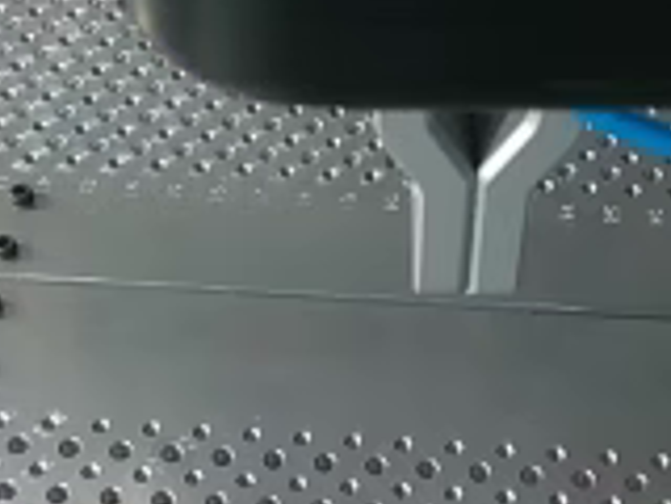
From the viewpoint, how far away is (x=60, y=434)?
50.3 cm

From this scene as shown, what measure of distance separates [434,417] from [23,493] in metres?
0.160

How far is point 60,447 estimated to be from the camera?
500mm

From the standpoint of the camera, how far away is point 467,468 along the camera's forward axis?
0.492 m

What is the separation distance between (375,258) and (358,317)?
0.033 metres

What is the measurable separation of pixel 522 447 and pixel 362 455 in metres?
0.062

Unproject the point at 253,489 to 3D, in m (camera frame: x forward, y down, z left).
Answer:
(0.488, 0.090, 0.031)

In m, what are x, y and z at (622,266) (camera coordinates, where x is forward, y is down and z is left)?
(0.552, 0.006, -0.125)

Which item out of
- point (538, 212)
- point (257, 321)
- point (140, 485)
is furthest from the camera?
point (538, 212)

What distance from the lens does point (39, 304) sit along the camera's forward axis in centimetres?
54.2

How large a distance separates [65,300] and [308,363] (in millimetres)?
109

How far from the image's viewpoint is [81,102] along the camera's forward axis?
61.6cm

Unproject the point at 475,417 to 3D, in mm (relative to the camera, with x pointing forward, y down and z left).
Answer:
(506, 66, -56)

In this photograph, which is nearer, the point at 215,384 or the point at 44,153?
the point at 215,384

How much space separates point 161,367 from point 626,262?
0.205m

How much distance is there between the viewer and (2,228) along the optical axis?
568 millimetres

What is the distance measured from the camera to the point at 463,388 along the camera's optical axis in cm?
51.5

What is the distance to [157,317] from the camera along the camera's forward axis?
0.537 metres

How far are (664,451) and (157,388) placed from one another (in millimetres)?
202

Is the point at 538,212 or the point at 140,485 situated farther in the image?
the point at 538,212

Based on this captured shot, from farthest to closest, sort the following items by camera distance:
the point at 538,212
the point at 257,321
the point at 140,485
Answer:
1. the point at 538,212
2. the point at 257,321
3. the point at 140,485

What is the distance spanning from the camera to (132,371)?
52.1 centimetres
